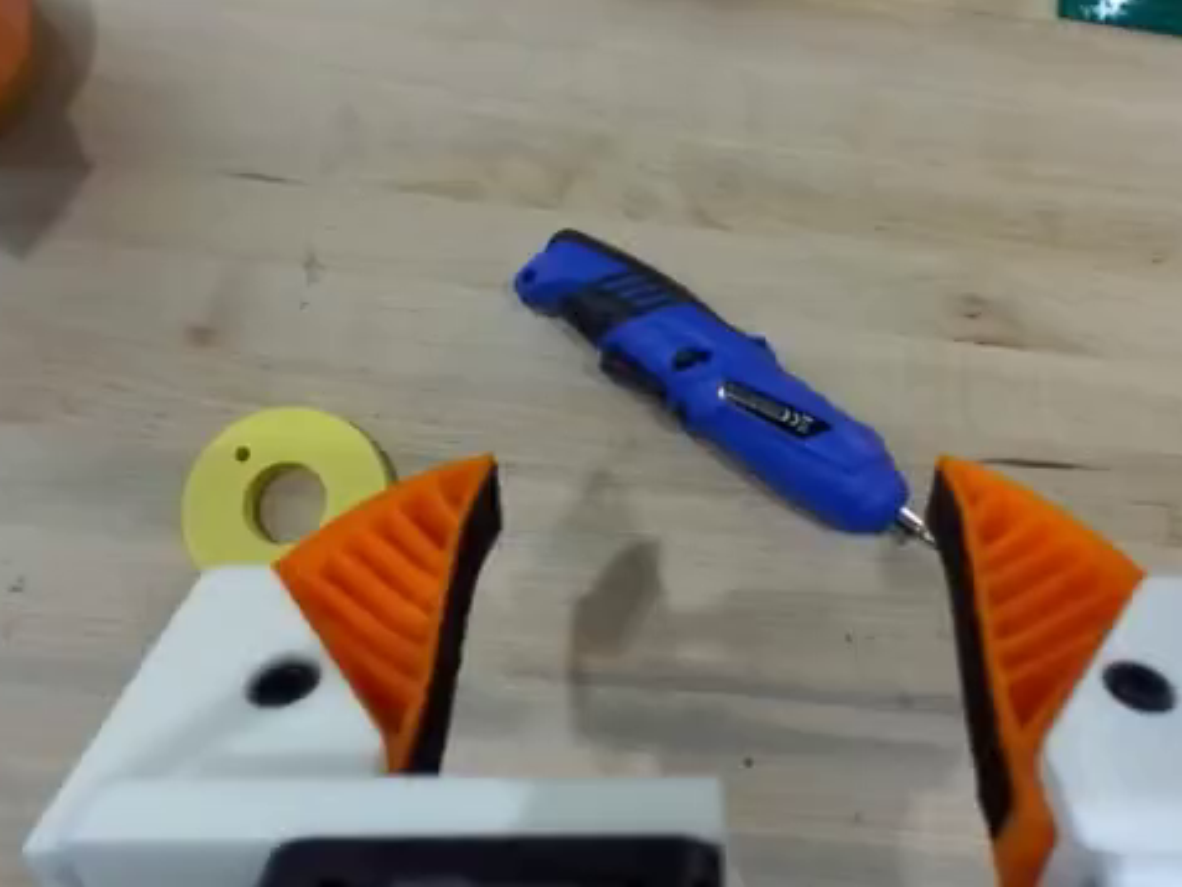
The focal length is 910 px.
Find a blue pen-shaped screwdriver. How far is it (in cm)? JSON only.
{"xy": [714, 390], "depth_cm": 40.5}
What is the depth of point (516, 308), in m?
0.449
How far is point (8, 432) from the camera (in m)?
0.421
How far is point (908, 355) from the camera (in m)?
0.456
